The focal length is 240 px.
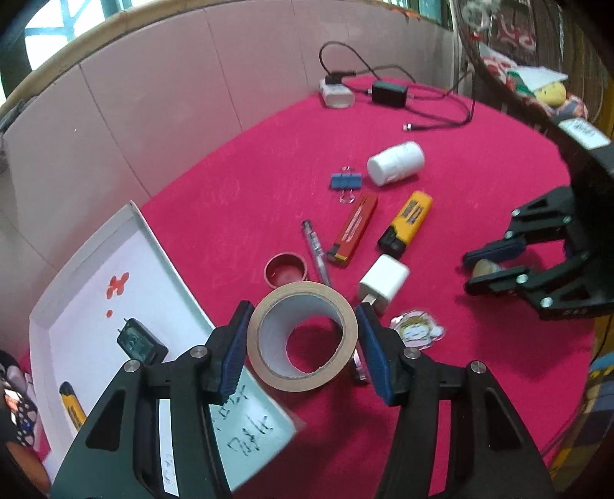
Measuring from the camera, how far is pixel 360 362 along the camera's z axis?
14.2 centimetres

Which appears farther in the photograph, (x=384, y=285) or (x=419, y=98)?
(x=419, y=98)

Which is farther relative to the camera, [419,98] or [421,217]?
[419,98]

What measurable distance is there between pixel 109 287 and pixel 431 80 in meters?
1.830

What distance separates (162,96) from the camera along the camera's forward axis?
0.233 m

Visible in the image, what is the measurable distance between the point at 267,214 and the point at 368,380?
0.178 meters

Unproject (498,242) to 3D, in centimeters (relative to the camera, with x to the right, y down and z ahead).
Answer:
(15.9, -0.8, 14.5)

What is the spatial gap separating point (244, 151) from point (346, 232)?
0.733 ft

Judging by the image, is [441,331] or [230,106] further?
[230,106]

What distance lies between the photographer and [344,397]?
133mm

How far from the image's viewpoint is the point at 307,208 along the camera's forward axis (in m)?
0.234

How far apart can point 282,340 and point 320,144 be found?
27.1cm

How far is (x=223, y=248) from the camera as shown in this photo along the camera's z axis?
219 mm

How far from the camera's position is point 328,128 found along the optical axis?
333 mm

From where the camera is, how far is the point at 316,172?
0.267 meters

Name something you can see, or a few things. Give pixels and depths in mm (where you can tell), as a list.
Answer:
- white tray (96,276)
- red cloth (512,364)
- brown tape roll (303,342): 160 mm

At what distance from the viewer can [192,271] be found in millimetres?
208

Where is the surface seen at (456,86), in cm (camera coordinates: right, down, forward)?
(117.5, -127.6, 120.0)
